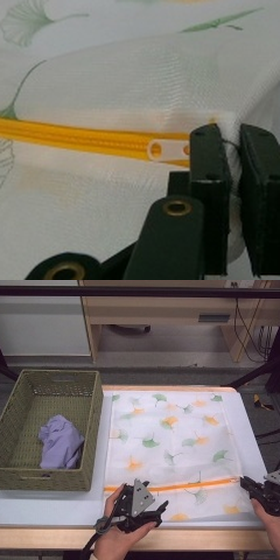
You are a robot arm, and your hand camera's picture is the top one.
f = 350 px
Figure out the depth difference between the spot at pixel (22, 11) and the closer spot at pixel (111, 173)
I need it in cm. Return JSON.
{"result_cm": 12}
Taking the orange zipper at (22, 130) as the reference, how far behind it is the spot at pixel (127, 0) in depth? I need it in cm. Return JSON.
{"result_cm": 8}
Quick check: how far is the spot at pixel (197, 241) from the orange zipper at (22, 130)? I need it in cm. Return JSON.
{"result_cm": 14}
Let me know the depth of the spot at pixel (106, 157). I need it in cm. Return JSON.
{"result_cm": 16}
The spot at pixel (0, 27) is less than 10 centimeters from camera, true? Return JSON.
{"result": false}
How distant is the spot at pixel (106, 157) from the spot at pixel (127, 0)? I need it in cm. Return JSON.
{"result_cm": 15}
